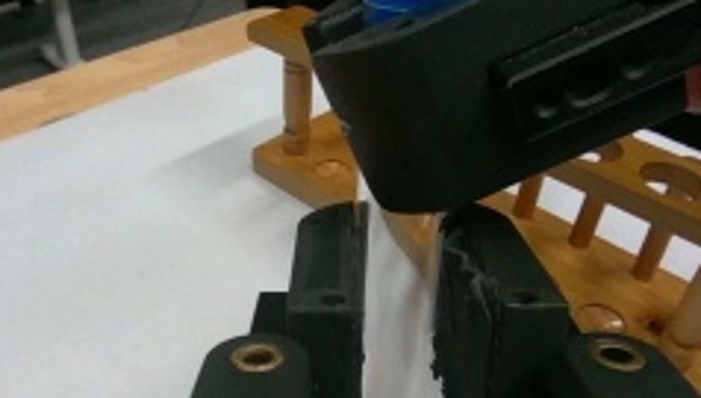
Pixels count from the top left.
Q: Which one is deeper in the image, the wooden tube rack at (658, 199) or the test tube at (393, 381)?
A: the wooden tube rack
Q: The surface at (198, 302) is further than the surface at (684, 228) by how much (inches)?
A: ~2.7 in
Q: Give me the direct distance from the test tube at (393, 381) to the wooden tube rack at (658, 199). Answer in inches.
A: ~6.2 in
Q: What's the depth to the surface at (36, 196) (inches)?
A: ~12.9 in
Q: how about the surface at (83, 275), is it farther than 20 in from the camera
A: no
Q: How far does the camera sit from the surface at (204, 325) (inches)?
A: ~10.4 in
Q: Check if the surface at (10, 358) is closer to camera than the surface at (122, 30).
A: yes
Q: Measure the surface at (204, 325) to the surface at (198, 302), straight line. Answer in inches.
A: ~0.6 in
